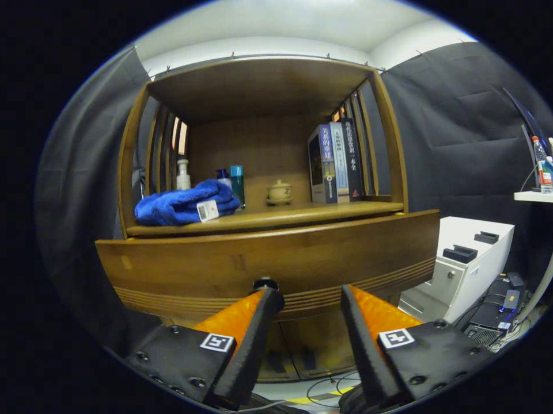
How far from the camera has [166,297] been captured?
0.598ft

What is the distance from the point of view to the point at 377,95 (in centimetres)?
33.2

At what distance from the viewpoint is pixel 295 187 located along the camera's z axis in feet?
2.31

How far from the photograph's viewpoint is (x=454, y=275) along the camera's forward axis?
23.2cm

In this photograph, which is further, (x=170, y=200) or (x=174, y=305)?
(x=170, y=200)

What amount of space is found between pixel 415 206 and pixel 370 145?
3.282 ft

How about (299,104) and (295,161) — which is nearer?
(299,104)

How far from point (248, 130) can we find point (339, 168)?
0.41 m

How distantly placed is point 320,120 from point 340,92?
0.700ft

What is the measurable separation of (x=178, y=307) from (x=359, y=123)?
0.63 m

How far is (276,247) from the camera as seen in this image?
0.18 meters

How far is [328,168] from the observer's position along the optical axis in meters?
0.49

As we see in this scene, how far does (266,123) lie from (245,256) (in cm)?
65.8

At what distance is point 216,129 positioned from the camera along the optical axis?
67.3 centimetres

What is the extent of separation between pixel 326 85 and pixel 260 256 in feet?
1.81

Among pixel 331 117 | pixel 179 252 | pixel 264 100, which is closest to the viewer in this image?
pixel 179 252

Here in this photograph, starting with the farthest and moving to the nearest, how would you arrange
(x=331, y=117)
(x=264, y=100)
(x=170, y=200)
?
(x=331, y=117) → (x=264, y=100) → (x=170, y=200)

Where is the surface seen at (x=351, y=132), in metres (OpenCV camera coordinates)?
(0.211, -0.255, 0.481)

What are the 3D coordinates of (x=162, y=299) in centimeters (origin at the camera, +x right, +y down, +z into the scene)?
(-15.5, 13.1, 18.2)

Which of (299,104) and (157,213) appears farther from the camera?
(299,104)

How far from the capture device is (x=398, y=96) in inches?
40.49

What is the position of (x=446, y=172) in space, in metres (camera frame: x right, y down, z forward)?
(1.077, -0.283, 0.826)

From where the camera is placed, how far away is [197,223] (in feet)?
1.02
